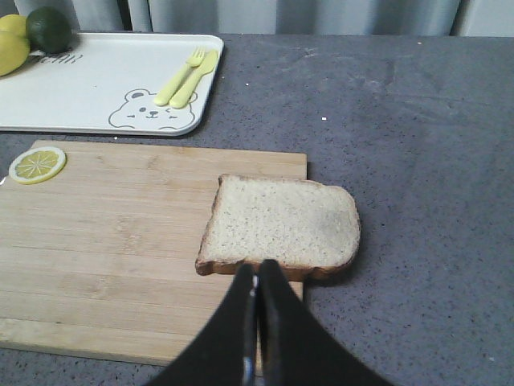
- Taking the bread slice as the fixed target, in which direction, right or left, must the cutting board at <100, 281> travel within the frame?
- right
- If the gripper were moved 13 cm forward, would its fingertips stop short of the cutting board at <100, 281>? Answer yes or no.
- yes
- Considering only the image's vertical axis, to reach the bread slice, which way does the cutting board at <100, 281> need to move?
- up
